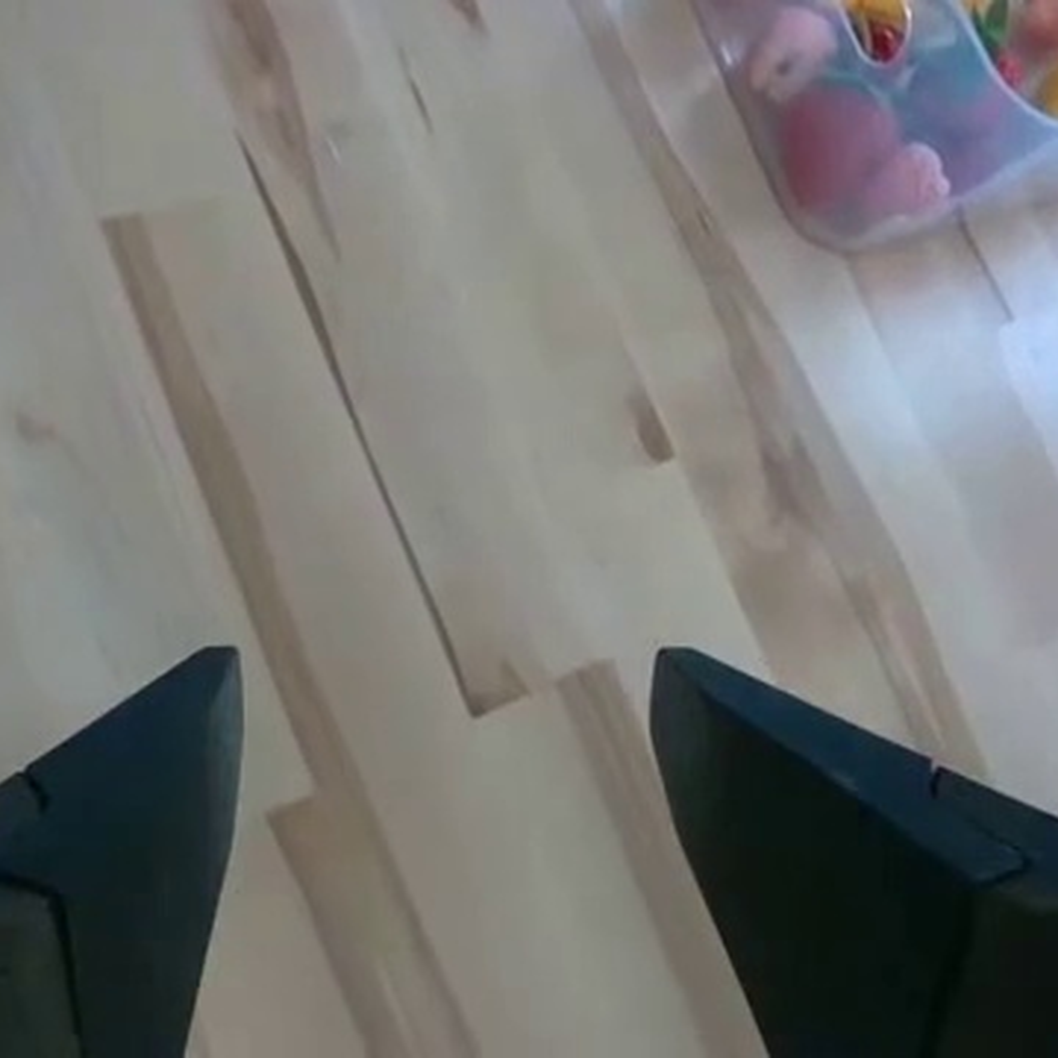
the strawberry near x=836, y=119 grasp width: 3.6 centimeters
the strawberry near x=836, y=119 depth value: 27.6 centimeters
